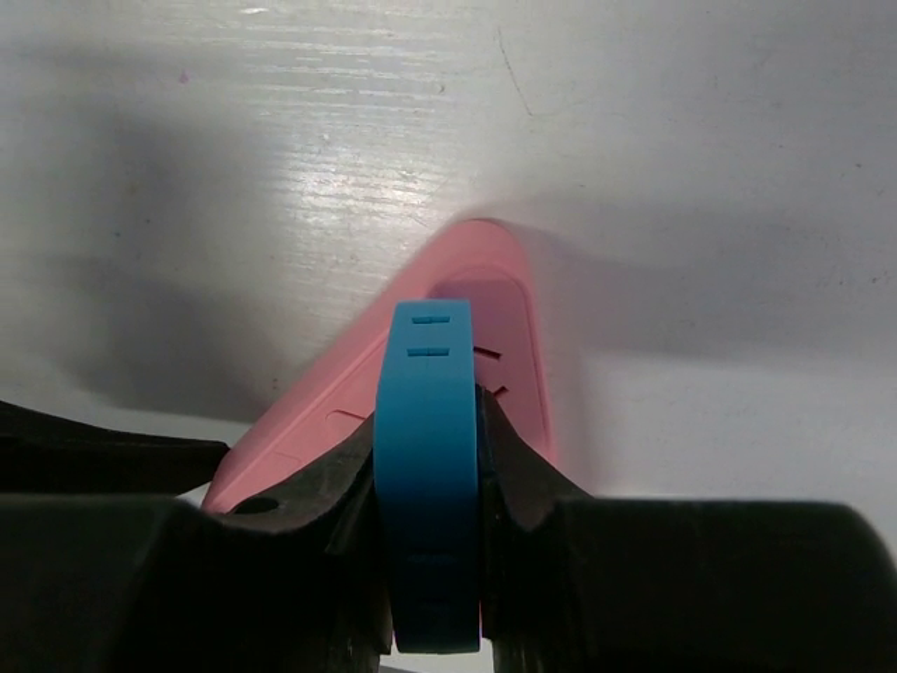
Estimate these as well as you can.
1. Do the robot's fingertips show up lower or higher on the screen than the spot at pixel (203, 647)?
higher
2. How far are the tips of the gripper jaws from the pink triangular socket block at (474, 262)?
4 cm
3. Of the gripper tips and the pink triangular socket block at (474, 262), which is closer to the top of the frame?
the pink triangular socket block at (474, 262)
